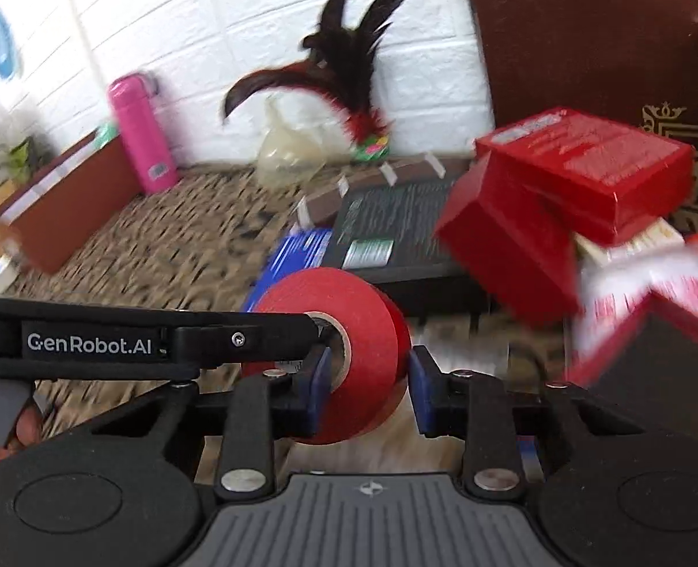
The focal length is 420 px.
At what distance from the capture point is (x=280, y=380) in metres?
0.10

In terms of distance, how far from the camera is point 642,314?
16.2cm

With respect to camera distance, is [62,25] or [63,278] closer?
[63,278]

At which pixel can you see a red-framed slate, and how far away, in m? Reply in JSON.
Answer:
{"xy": [694, 386], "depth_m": 0.131}

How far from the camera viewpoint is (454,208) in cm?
20.6

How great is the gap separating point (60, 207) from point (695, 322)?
702mm

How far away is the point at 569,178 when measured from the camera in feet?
0.73

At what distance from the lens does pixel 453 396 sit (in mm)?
96

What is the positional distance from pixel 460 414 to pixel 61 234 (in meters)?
0.64

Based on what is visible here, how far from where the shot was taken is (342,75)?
41.4cm

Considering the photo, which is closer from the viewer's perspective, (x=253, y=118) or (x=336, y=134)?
(x=336, y=134)

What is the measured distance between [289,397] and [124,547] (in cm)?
5.7

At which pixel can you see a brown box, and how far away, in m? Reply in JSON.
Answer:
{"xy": [65, 207], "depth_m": 0.531}

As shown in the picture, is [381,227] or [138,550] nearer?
[138,550]

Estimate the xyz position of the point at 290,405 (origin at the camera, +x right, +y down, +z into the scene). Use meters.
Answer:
(-0.013, 0.027, 0.093)

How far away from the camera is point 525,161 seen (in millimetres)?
255

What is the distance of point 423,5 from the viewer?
362 mm

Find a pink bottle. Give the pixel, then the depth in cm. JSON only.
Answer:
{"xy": [138, 132], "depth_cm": 57.6}

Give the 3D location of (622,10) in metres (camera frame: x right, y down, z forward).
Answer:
(0.239, -0.237, 0.264)

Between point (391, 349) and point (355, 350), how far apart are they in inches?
0.46
